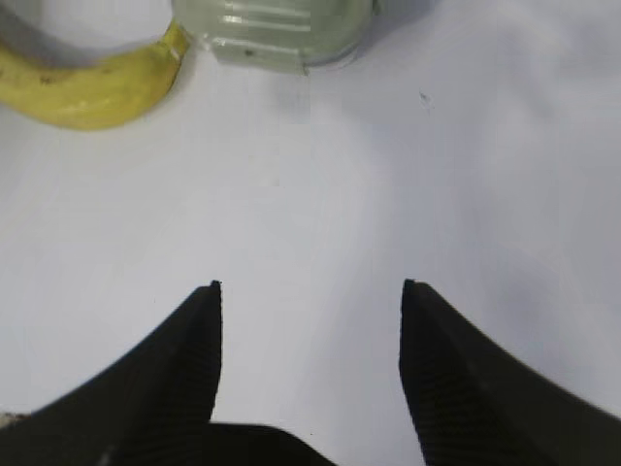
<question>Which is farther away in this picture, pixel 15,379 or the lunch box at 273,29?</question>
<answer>pixel 15,379</answer>
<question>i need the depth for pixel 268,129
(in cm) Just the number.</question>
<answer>28.5</answer>
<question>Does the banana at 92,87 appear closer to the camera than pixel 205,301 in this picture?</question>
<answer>no</answer>
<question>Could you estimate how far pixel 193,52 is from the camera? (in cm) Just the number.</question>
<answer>29.8</answer>
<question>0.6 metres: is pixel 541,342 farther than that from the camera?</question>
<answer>no</answer>
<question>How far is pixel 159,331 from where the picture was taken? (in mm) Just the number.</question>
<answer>93</answer>
